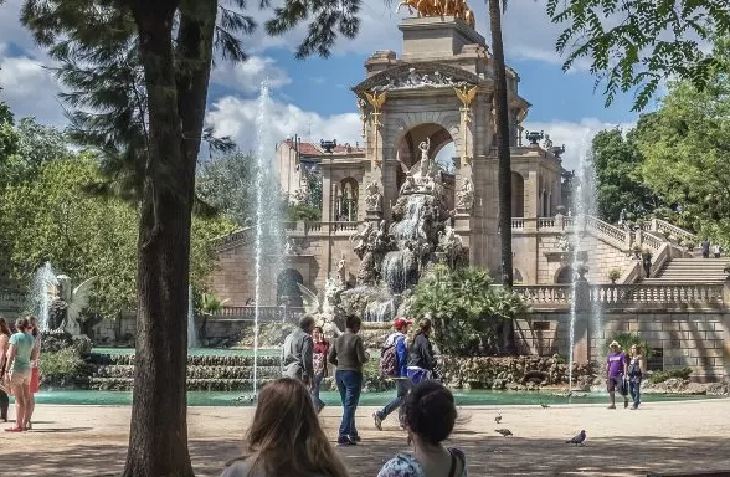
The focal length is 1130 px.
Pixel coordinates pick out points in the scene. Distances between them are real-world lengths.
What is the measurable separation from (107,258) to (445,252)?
14234 millimetres

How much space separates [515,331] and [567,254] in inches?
723

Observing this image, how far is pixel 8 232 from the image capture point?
51940mm

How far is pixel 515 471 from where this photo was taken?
40.5 ft

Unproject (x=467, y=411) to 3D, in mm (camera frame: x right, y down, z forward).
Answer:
(2112, 3584, 23144)

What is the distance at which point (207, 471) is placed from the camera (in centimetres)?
1243

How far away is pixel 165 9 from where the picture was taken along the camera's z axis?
11287 millimetres

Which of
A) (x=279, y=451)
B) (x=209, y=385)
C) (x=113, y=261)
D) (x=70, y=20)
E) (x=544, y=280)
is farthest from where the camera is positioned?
(x=544, y=280)

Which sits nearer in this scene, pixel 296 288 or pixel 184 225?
pixel 184 225

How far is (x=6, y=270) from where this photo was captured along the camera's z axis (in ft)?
175

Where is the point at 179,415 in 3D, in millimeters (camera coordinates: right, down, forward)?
(-1810, 1747, 11312)

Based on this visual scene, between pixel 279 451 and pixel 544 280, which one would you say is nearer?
pixel 279 451

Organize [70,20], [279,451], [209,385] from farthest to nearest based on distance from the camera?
[209,385] → [70,20] → [279,451]

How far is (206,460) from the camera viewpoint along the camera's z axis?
44.6 ft

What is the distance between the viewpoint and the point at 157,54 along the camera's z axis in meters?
11.1

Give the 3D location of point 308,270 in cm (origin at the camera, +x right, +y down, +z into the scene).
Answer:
(-295, 172, 6103)

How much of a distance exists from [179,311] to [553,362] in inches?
1018

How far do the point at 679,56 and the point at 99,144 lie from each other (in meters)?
5.80

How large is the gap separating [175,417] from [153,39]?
3.65 m

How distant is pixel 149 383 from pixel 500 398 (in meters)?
19.9

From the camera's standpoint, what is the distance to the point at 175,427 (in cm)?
1123

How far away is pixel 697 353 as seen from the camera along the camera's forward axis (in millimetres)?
37017

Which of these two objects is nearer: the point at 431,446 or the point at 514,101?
the point at 431,446
